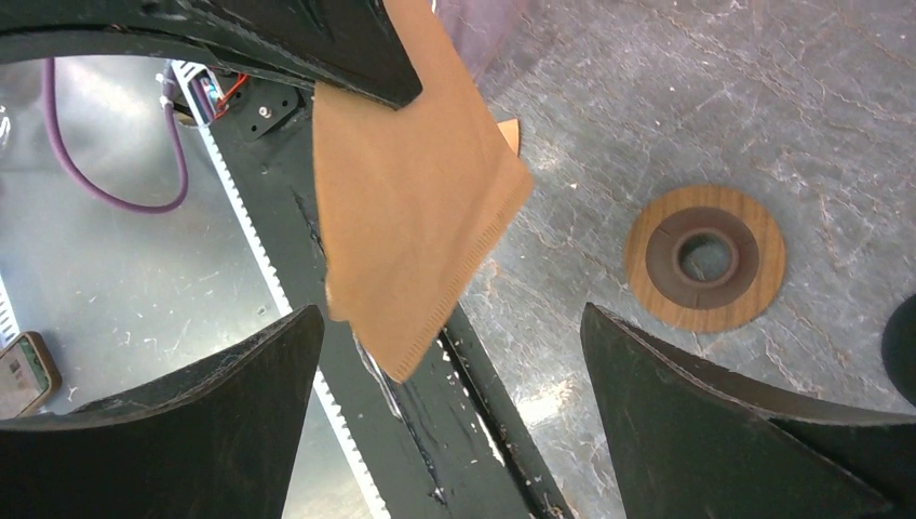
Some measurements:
How far is the brown paper coffee filter at (425, 183) laterally from where the fingertips are? In centimeters, please. No need to be exact.
=> 1 centimetre left
How far forward until the jaws are level with the brown paper coffee filter at (425, 183)? In centimeters, please. No need to be exact.
=> 5 centimetres
